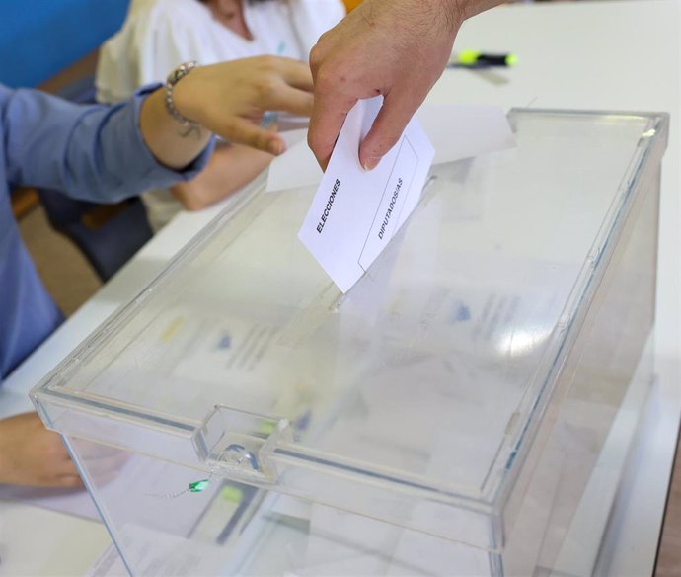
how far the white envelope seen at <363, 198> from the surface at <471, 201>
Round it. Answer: 0.13 m.
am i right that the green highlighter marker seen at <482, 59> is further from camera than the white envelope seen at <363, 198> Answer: Yes.
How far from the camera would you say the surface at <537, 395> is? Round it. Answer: 0.73 m.
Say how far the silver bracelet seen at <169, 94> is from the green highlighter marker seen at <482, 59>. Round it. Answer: 0.50 m.
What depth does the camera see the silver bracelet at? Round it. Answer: 1.10 m.
